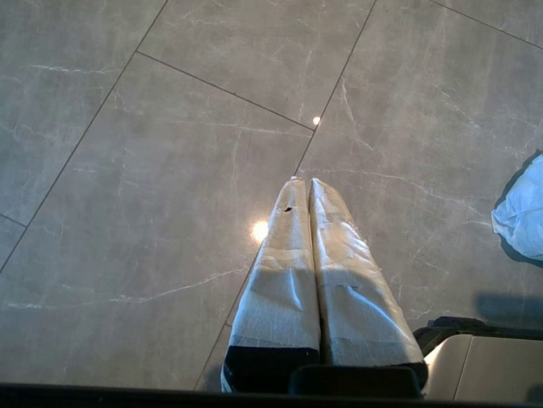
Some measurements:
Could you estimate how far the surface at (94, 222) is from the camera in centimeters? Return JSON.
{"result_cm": 71.4}
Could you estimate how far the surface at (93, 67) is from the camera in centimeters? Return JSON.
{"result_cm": 78.5}
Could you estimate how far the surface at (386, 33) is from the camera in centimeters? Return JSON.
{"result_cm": 84.4}
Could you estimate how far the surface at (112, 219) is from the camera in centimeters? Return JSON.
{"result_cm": 71.7}
